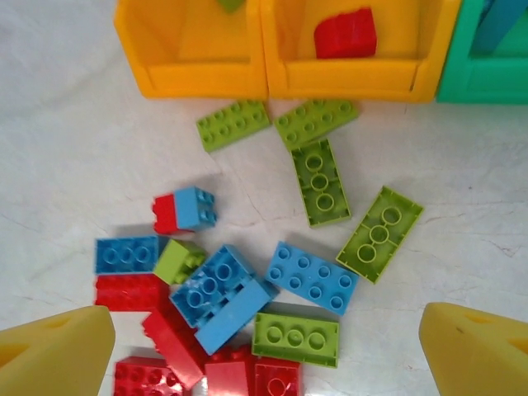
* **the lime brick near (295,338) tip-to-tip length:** 63 millimeters
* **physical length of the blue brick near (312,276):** 63 millimeters
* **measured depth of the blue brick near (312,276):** 237 millimeters
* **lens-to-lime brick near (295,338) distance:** 242 millimeters
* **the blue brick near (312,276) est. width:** 32 millimeters
